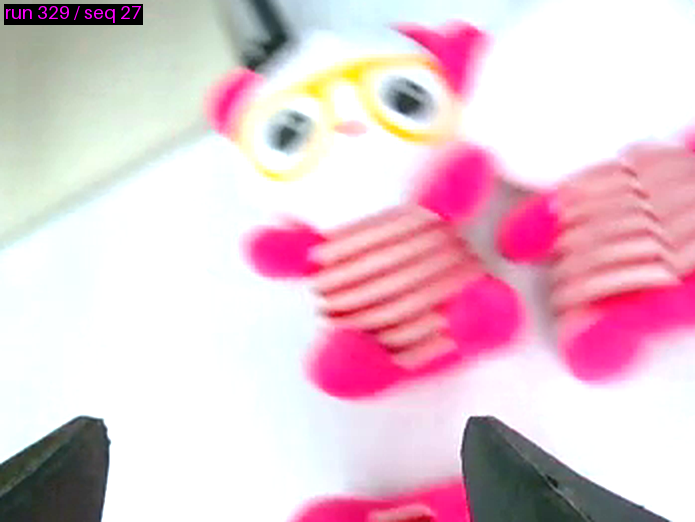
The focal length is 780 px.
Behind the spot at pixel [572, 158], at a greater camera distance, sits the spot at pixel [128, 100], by 5 inches.
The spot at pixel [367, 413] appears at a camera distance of 17 inches.
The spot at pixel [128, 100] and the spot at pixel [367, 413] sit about 10 inches from each other.
